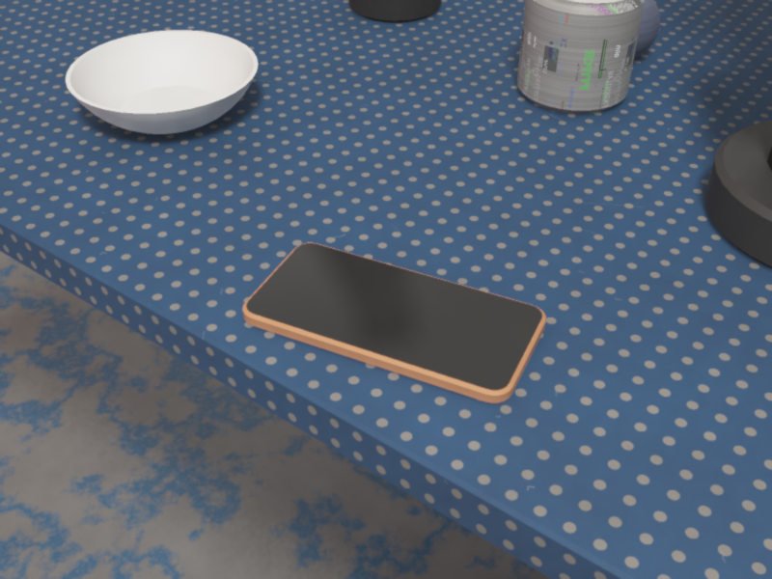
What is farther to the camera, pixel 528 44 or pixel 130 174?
pixel 528 44

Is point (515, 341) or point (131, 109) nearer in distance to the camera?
point (515, 341)

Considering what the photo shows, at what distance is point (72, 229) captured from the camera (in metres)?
0.548

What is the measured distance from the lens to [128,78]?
26.76 inches

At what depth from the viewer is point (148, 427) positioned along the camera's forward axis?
4.675ft

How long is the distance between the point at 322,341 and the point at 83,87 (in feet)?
1.016

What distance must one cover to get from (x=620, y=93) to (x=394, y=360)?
0.323 metres

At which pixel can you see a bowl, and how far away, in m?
(163,79), 0.689 m

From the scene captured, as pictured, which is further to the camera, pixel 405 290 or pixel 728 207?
pixel 728 207

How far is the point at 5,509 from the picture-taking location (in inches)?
51.25

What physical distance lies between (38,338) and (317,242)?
119.9cm

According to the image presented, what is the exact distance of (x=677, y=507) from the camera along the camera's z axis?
15.30 inches

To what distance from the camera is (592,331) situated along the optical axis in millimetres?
477

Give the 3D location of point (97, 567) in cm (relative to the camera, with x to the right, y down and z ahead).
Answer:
(-39.1, 37.8, 122.6)

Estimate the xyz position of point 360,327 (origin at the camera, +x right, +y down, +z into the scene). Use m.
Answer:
(-0.013, 0.020, 0.466)

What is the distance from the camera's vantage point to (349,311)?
0.476 metres

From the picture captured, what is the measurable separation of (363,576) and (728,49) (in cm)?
81.3

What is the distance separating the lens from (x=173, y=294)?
19.68 inches
